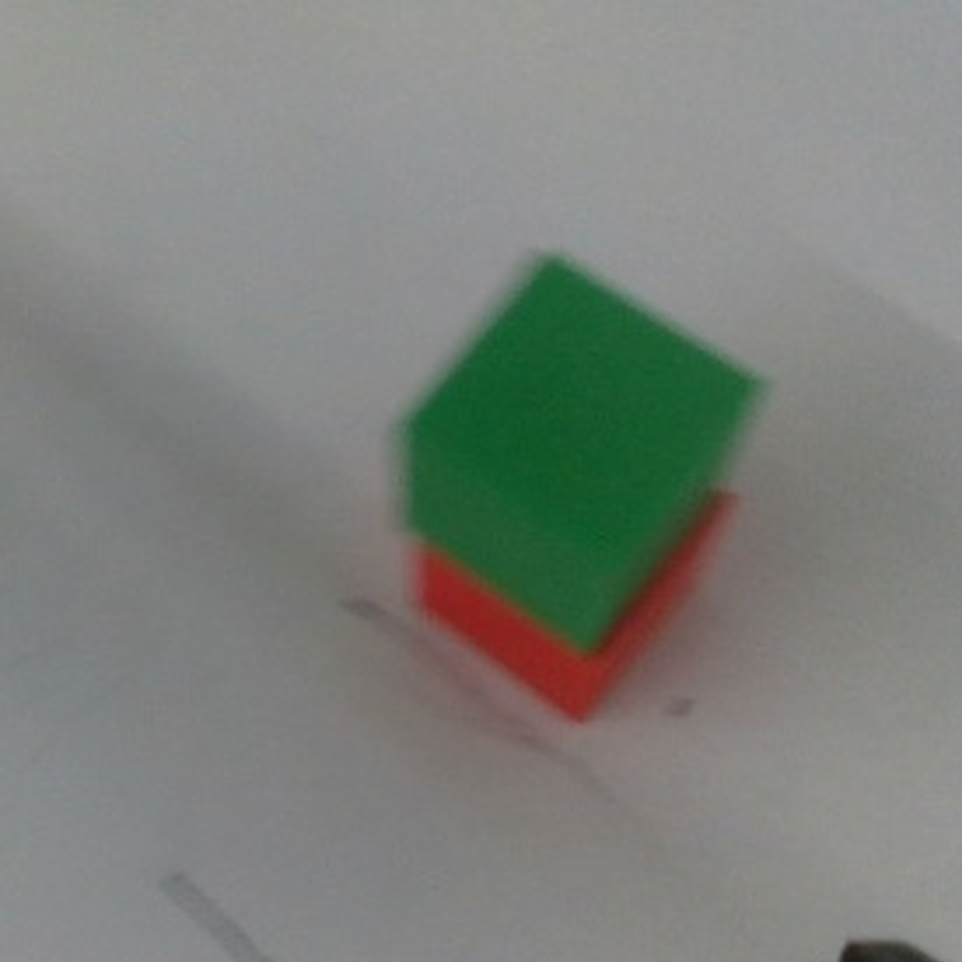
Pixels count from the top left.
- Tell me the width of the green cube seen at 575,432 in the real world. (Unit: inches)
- 2.2 inches
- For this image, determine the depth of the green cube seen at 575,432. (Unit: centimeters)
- 31.9 centimeters
